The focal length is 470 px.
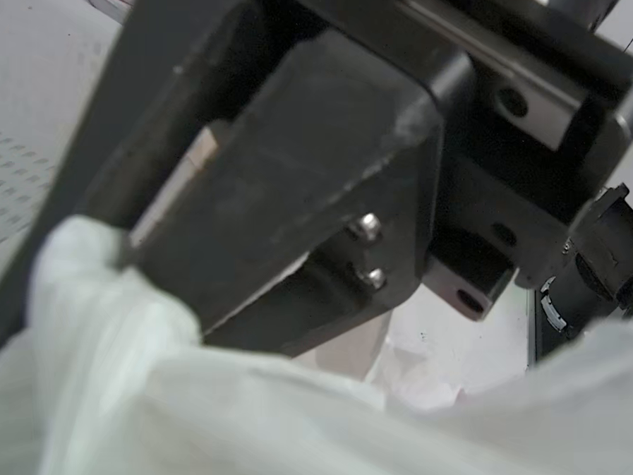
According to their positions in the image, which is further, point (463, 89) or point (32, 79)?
point (32, 79)

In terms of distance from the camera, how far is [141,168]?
0.266 ft

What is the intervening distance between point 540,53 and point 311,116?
3.9cm

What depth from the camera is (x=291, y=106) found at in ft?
0.23

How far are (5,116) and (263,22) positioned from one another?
412mm

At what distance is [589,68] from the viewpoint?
66mm

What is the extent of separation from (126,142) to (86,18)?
34.4 centimetres

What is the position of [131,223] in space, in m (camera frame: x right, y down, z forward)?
(-0.027, -0.002, 0.084)

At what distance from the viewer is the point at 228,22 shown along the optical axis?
3.08 inches

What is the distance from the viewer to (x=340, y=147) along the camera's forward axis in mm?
68

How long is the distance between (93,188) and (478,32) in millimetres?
63

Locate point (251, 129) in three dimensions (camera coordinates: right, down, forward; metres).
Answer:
(-0.008, -0.015, 0.073)

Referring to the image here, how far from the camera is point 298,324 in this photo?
10.1 cm

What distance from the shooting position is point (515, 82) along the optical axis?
72 mm

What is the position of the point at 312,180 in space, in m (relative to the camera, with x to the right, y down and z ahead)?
(0.000, -0.008, 0.068)

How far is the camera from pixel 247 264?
0.07 meters

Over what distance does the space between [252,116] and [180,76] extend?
0.01 meters

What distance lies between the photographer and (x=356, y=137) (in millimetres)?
68
